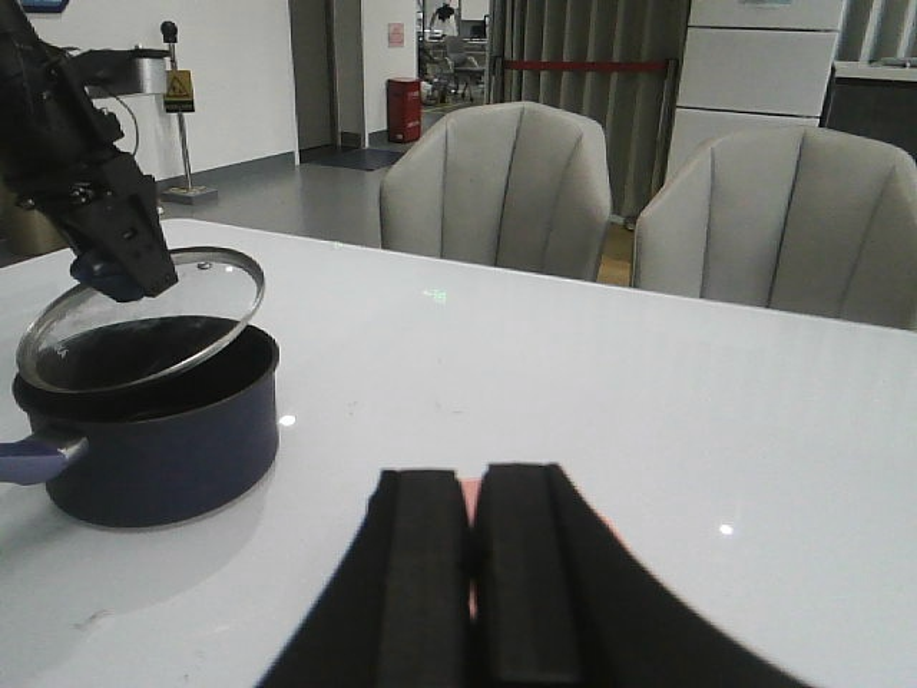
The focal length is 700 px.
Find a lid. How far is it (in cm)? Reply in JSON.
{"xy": [90, 343], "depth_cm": 50.3}
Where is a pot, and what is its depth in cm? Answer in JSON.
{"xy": [158, 452], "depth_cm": 44.3}
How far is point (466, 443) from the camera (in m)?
0.58
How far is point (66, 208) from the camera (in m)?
0.42
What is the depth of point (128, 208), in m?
0.43
